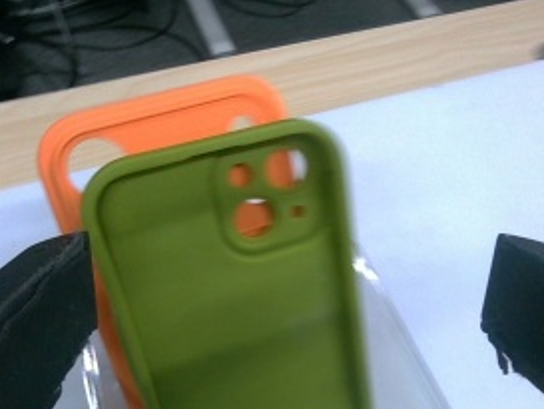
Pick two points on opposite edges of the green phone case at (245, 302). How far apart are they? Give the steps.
Actual span ≈ 8.0 cm
Edge pixels: (114, 320), (359, 287)
Span in the image = √((359 - 114)² + (320 - 287)²) = 247 px
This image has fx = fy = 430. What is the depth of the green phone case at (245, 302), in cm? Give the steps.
Distance = focal length · actual span / span in the image = 430 · 8.0 / 247 = 13.9 cm
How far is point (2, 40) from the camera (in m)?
1.282
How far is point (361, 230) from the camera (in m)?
0.251
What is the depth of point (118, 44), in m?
1.406
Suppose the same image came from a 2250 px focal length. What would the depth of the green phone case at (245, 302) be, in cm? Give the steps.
Distance = focal length · actual span / span in the image = 2250 · 8.0 / 247 = 72.9 cm
